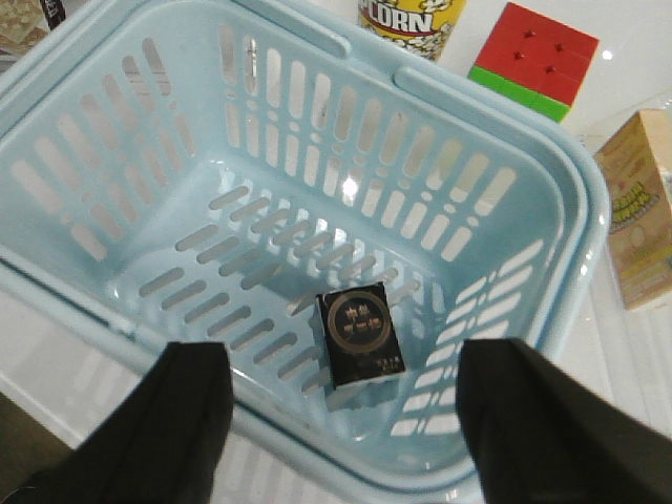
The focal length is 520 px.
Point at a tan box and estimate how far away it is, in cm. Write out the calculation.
Position in the image: (635, 160)
Edge pixels: (633, 116), (633, 308)
Size in the image = 308 − 116 = 192 px
Real size ≈ 16.1 cm
Depth = focal length × real size / size in the image = 520 × 16.1 / 192 = 43.6 cm
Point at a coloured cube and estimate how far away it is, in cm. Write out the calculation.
Position in the image: (532, 60)
Edge pixels: (489, 37), (580, 81)
Size in the image = √((580 − 489)² + (81 − 37)²) = 101 px
Real size ≈ 8.4 cm
Depth = focal length × real size / size in the image = 520 × 8.4 / 101 = 43.2 cm
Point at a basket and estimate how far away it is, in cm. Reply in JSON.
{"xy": [217, 163], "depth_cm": 46.6}
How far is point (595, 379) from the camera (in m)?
0.42
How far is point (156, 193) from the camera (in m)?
0.43
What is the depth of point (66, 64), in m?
0.29
